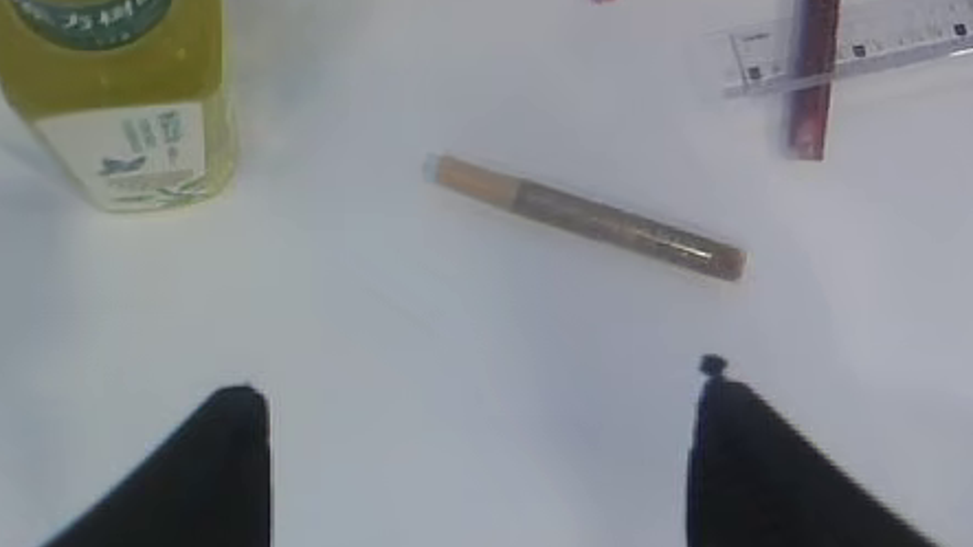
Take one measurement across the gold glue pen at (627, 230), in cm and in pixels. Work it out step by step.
True size ≈ 13.1 cm
Edge pixels: (436, 169), (743, 268)
Size in pixels = √((743 - 436)² + (268 - 169)²) = 323 px
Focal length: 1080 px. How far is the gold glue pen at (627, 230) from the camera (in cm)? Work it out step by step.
Depth = focal length × true size / size in pixels = 1080 × 13.1 / 323 = 43.8 cm
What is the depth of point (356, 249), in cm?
41.7
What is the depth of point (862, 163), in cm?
46.3
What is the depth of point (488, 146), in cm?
43.6
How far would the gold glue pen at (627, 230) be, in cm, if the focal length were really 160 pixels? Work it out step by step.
Depth = focal length × true size / size in pixels = 160 × 13.1 / 323 = 6.5 cm
